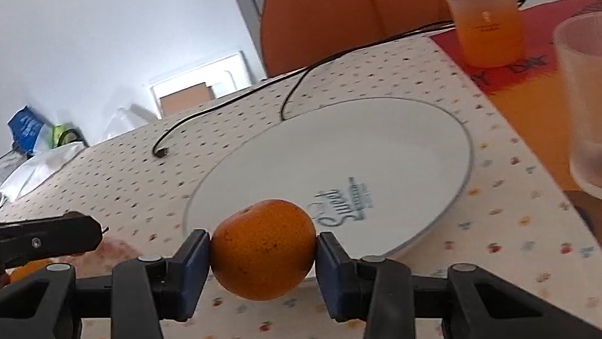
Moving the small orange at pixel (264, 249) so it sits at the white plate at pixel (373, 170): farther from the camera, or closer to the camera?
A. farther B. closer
A
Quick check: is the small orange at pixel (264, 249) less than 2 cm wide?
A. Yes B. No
B
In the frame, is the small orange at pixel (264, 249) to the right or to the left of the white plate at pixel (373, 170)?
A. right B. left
B
